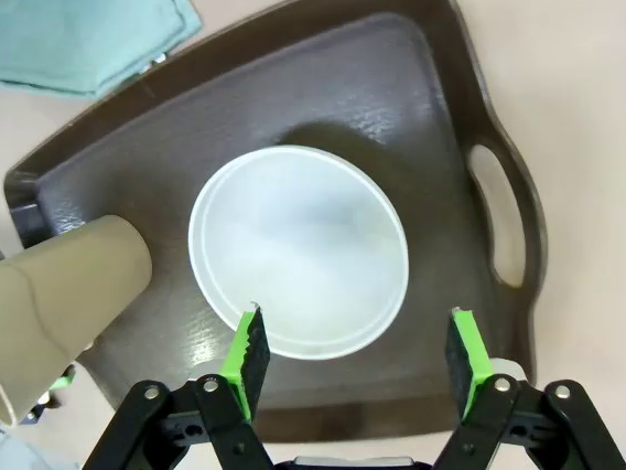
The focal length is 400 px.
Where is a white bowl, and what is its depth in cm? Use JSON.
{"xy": [295, 233], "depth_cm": 23.8}
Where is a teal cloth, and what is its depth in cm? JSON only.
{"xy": [87, 11], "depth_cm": 22.7}
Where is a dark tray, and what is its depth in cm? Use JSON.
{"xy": [359, 70], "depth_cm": 21.1}
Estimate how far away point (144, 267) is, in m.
0.271
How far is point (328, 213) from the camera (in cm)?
23.5
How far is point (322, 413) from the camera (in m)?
0.293
